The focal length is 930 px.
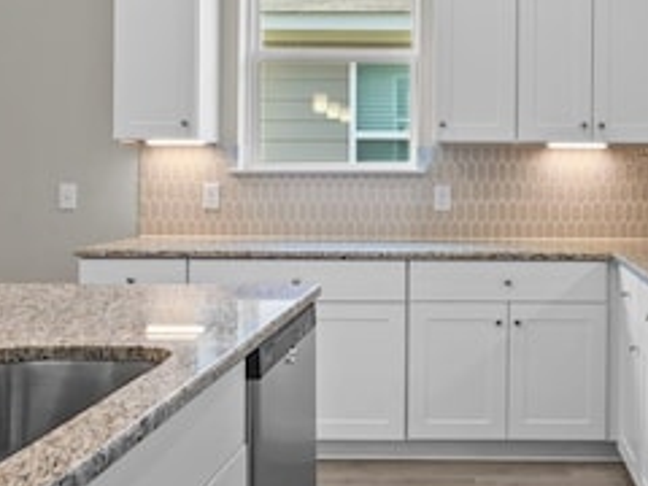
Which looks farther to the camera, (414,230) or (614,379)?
(414,230)

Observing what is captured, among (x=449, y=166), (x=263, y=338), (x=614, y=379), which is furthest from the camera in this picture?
(x=449, y=166)

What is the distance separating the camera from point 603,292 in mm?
3810

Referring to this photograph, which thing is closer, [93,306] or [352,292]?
[93,306]

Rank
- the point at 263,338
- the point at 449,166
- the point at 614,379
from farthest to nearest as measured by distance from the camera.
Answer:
the point at 449,166 → the point at 614,379 → the point at 263,338

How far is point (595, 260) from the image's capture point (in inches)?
150

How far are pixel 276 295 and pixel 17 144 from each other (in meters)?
2.74

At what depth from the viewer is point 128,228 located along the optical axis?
15.6ft

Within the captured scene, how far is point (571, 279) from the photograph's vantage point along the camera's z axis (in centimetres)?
382

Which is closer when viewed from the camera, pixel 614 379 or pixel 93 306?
pixel 93 306

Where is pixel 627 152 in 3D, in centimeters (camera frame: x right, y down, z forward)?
(146, -43, 429)

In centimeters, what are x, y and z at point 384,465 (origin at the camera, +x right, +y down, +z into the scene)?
(27, 93, 401)

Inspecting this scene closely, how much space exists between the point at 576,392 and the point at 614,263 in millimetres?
571

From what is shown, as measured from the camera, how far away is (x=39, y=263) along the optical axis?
4.86 meters

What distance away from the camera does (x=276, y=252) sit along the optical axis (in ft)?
13.3

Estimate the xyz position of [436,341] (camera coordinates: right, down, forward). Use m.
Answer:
(0.48, 0.41, 3.95)

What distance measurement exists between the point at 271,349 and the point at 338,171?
8.09ft

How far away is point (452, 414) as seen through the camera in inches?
156

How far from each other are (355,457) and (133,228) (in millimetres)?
1582

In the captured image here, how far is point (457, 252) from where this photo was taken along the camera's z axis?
12.8 ft

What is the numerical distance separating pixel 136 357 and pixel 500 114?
8.59 ft

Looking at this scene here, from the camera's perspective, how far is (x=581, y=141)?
13.2ft

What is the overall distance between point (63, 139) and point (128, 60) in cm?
66
